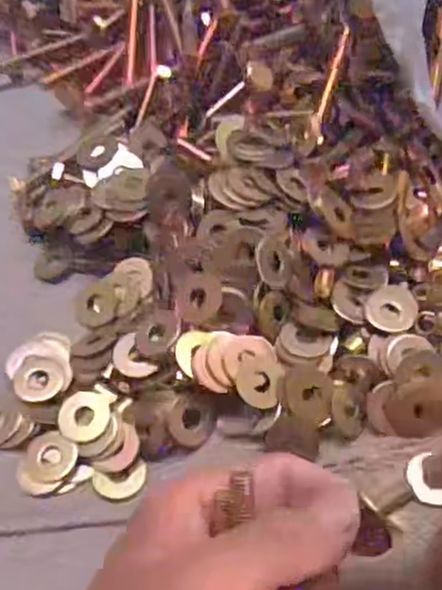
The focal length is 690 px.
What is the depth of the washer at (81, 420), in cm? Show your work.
Edges: (57, 418), (111, 418)
Physical span ≈ 2.2 cm
Apparent span = 111 - 57 = 54 px
Distance = focal length · physical span / apparent span = 690 · 2.2 / 54 = 28.1 cm
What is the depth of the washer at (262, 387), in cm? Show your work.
Edges: (260, 355), (260, 411)
Physical span ≈ 2.2 cm
Apparent span = 411 - 355 = 56 px
Distance = focal length · physical span / apparent span = 690 · 2.2 / 56 = 27.1 cm
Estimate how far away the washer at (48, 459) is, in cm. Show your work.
Edges: (30, 443), (71, 472)
Physical span ≈ 2.0 cm
Apparent span = √((71 - 30)² + (472 - 443)²) = 50 px
Distance = focal length · physical span / apparent span = 690 · 2.0 / 50 = 27.6 cm
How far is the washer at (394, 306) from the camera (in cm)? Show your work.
Edges: (363, 309), (418, 309)
Physical span ≈ 2.3 cm
Apparent span = 418 - 363 = 55 px
Distance = focal length · physical span / apparent span = 690 · 2.3 / 55 = 28.9 cm
